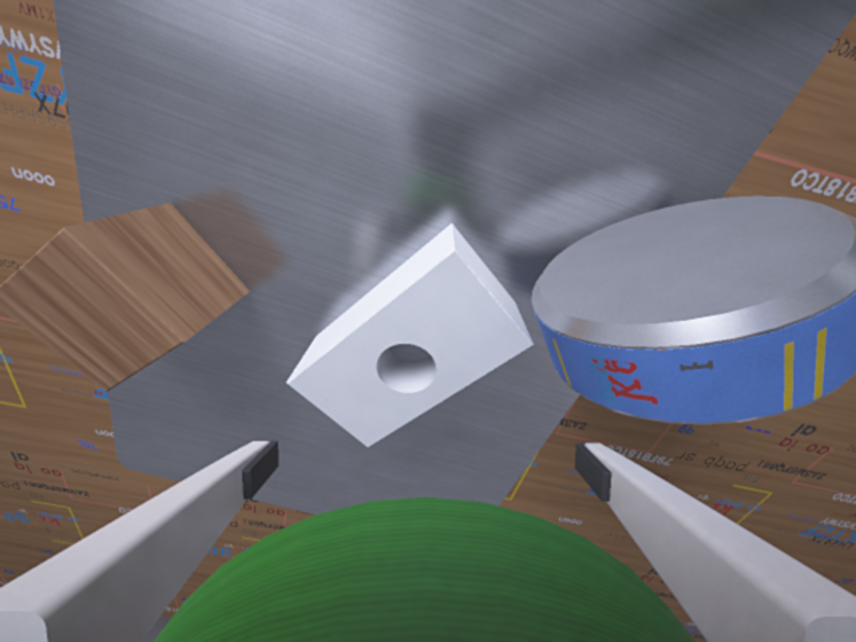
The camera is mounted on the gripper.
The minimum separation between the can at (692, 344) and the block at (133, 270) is 127 mm.
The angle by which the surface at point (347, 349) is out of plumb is 90 degrees.
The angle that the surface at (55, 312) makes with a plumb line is 90 degrees.
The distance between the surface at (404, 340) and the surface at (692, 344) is 88 mm.
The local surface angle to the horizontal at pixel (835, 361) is 17 degrees.
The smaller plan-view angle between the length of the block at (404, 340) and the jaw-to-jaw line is 41 degrees.
